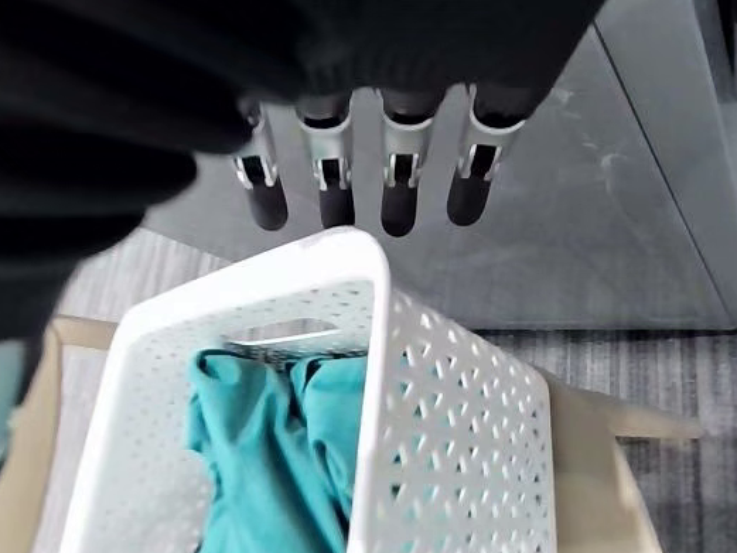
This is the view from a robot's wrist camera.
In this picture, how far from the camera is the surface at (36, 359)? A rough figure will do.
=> 9cm
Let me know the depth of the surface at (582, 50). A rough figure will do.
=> 14cm
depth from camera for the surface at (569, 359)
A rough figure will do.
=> 59cm
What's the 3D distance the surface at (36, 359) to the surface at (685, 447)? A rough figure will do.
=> 61cm
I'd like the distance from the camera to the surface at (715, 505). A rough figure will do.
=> 45cm
